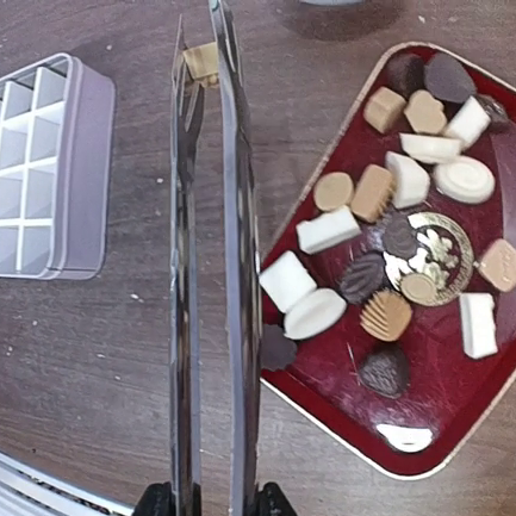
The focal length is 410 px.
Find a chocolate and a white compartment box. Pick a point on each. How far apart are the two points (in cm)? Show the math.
Chocolate: pixel (364, 274), depth: about 22.1 cm
White compartment box: pixel (28, 157), depth: about 29.1 cm
Gap in the image plane: about 25.2 cm
Depth gap = 29.1 - 22.1 = 7.0 cm
Distance = sqrt(gap in the image plane^2 + depth gap^2) = sqrt(25.2^2 + 7.0^2) = 26.2 cm
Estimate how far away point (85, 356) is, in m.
0.331
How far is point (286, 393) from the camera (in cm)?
23.9
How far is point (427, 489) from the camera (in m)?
0.217
